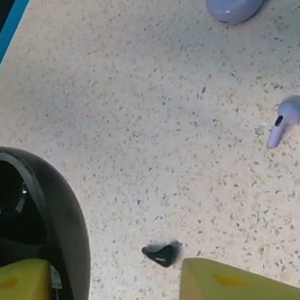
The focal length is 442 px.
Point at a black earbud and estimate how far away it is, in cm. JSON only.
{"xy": [162, 253], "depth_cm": 31.4}
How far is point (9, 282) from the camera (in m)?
0.079
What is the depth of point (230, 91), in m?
0.330
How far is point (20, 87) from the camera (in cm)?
59.0
